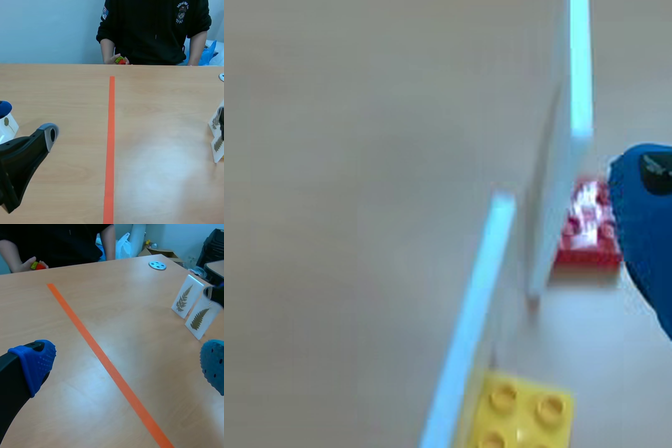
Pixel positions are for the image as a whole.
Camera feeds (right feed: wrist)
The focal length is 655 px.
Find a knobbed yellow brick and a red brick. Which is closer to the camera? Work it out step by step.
Knobbed yellow brick: at (518, 430), depth ~ 22.8 cm
Red brick: at (589, 227), depth ~ 27.6 cm
Depths: 22.8 < 27.6
Closer: knobbed yellow brick
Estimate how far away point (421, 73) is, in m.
0.342
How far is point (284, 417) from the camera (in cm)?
24.4
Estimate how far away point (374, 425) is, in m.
0.242
